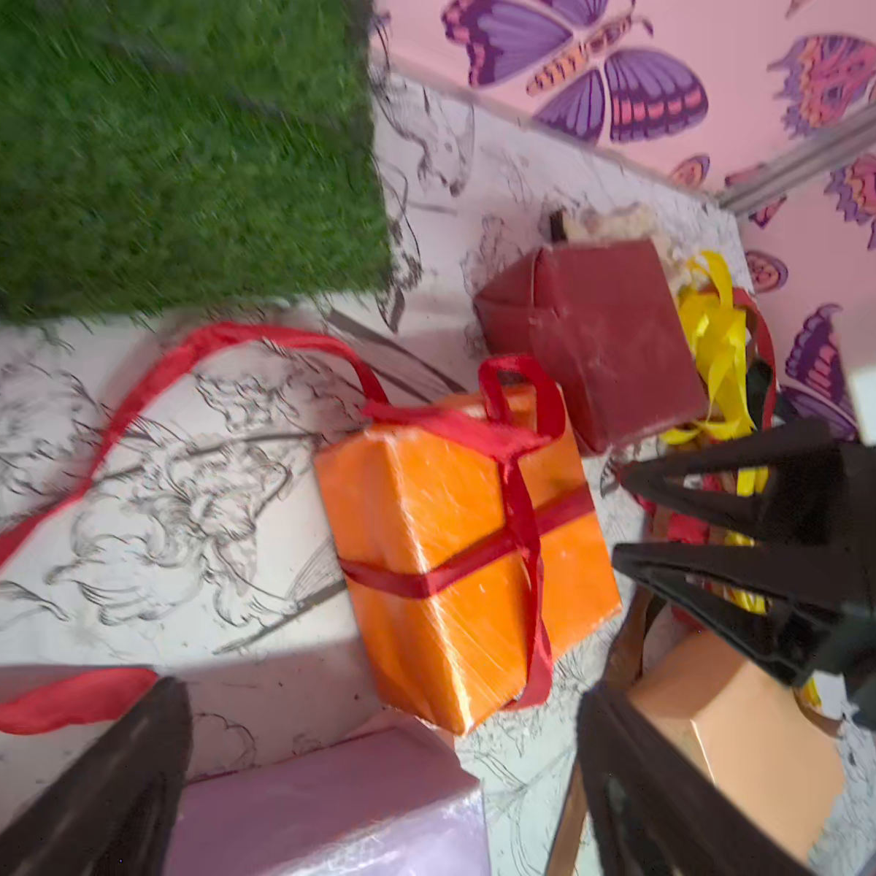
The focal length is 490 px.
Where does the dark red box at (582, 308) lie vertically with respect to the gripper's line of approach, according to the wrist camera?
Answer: up: 8 millimeters
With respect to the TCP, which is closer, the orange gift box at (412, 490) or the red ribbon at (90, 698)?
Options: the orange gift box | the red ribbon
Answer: the orange gift box
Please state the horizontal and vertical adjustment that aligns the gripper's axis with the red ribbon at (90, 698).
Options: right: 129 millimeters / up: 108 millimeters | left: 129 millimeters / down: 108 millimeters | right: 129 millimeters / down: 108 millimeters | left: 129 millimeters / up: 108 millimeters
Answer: left: 129 millimeters / down: 108 millimeters
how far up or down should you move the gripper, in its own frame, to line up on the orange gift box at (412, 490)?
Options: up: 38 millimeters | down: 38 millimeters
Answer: down: 38 millimeters
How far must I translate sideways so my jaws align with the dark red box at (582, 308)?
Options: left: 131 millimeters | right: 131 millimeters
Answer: right: 131 millimeters
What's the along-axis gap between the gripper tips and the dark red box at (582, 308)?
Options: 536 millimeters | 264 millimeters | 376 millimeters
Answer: 264 millimeters
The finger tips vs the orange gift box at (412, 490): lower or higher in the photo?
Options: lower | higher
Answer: lower
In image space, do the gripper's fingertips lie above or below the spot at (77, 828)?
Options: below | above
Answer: above
